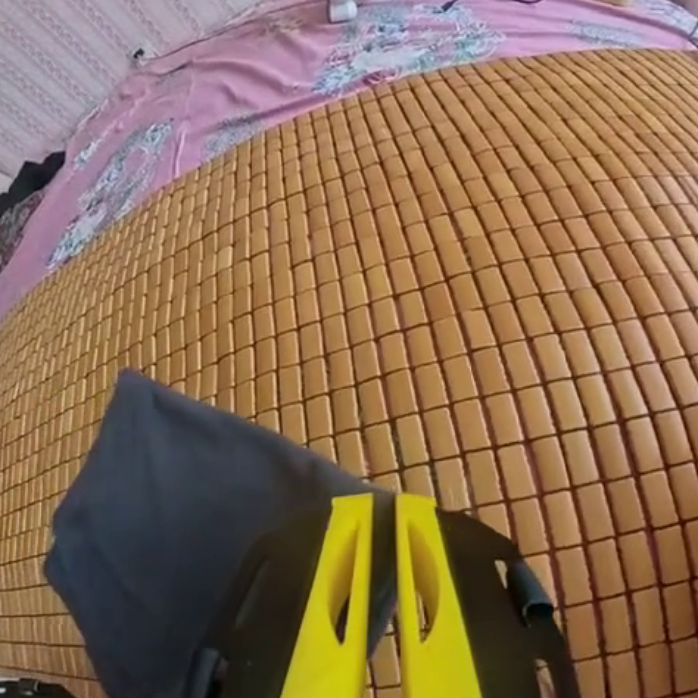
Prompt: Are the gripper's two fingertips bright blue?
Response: No, they are yellow.

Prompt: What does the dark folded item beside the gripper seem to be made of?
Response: Fabric

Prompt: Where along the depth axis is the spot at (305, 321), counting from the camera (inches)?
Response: 14.1 inches

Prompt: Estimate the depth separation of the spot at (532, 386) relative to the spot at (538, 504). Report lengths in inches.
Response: 1.5 inches

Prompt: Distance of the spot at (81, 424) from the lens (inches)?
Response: 17.4 inches

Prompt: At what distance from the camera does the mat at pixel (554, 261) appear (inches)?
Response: 11.9 inches

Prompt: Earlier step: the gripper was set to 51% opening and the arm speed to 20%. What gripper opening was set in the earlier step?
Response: 51%

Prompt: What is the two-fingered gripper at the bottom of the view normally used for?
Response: Grasping and moving objects

